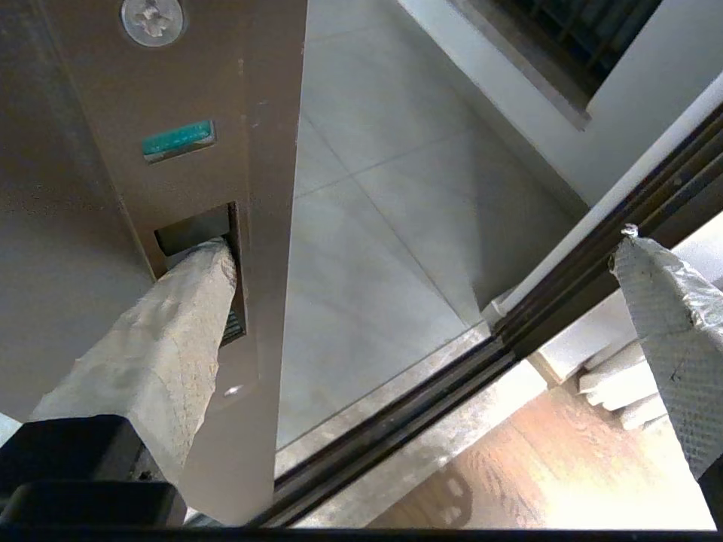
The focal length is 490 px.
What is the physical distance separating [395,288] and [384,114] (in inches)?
24.81

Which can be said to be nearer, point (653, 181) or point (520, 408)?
point (653, 181)

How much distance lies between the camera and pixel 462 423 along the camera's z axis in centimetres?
116.4

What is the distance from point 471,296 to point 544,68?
717mm

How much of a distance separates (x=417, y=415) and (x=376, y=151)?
819 mm

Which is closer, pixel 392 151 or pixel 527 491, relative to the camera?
pixel 527 491

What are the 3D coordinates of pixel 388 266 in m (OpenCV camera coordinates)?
(0.076, -0.012, 1.366)

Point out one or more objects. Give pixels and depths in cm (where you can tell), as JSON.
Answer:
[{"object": "screw", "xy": [153, 16]}, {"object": "floor track", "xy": [382, 436], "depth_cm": 113.6}, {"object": "slim handle plate", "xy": [190, 188]}]

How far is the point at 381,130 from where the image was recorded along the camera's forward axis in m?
1.586

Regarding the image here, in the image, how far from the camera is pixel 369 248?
4.541 ft

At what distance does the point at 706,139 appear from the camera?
67.7 cm

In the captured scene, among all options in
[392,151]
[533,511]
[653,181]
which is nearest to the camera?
[653,181]

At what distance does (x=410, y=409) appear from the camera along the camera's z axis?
3.853 ft

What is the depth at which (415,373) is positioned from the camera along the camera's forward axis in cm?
123.8

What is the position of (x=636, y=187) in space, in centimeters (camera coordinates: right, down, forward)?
(46.3, -14.2, 80.5)

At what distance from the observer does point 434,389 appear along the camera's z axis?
120.6cm

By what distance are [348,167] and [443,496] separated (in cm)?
94.8

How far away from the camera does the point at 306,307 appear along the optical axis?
1.272 meters
